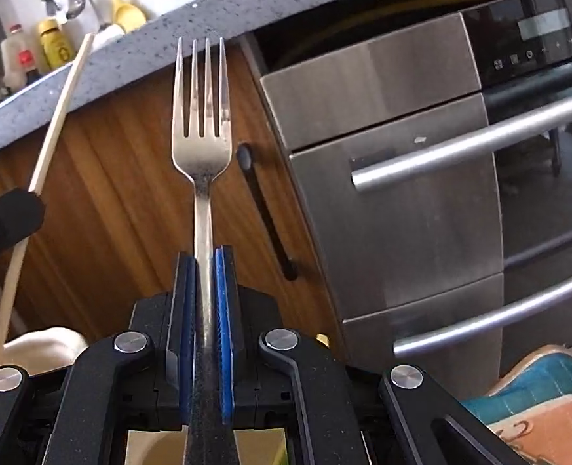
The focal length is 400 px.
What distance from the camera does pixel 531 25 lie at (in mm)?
298

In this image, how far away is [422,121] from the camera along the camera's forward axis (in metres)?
0.35

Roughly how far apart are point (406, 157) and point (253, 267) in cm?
19.8

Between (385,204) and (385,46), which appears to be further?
(385,204)

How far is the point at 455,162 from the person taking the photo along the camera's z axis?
0.32m

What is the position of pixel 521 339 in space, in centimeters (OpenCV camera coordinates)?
(31.9, 15.3, 46.2)

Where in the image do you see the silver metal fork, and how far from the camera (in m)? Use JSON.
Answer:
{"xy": [202, 149], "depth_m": 0.142}

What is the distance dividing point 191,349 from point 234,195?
0.32 metres

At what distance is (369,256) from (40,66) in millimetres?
847

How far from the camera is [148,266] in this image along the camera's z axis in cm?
44.5

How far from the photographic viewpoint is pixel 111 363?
7.2 centimetres

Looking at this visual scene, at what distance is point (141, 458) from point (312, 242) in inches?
12.13

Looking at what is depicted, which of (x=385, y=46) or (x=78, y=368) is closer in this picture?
(x=78, y=368)

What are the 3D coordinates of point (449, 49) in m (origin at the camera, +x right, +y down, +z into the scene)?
(0.154, -0.154, 0.317)

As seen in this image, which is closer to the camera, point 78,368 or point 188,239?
point 78,368

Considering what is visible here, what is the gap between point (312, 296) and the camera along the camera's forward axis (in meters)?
0.45

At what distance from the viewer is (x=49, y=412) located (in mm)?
64

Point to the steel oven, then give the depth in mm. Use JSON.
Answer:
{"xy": [436, 149], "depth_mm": 323}

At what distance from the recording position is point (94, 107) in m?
0.36
